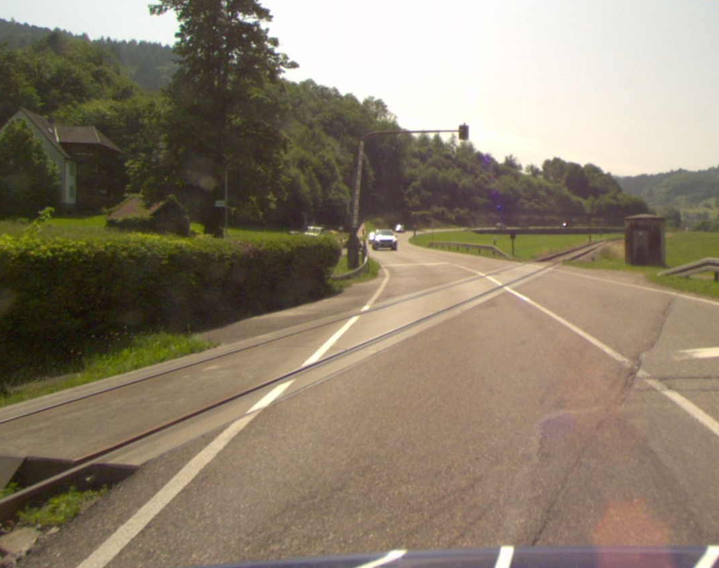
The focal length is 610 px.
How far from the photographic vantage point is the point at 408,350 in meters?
8.72

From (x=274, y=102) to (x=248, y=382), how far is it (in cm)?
5943

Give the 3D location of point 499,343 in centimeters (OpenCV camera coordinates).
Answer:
(206, 85, 865)

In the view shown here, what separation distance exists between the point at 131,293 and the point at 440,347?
15.2 feet

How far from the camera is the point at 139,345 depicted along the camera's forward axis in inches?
403

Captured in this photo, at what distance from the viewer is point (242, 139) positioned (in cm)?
6189

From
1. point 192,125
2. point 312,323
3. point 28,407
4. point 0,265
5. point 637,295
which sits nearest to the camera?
point 28,407

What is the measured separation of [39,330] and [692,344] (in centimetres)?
833

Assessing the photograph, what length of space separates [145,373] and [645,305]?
871cm

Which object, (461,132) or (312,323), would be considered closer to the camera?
(312,323)

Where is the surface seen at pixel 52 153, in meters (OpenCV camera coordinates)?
(-36.64, -16.90, 88.24)

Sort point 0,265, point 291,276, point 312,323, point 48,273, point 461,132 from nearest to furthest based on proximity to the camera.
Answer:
point 0,265, point 48,273, point 312,323, point 291,276, point 461,132

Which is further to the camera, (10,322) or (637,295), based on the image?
(637,295)

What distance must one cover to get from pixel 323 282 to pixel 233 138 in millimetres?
46422

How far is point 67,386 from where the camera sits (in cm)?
846

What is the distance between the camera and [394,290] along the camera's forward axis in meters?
17.6

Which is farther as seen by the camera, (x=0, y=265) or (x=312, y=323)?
(x=312, y=323)

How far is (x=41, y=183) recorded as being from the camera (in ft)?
291

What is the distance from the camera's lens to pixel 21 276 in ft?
27.4

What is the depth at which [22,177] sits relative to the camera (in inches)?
3211

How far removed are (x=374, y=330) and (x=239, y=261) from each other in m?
3.23

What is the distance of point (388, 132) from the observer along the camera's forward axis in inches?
1036

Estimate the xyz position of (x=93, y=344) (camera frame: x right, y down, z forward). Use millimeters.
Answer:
(-3495, 798, 9855)
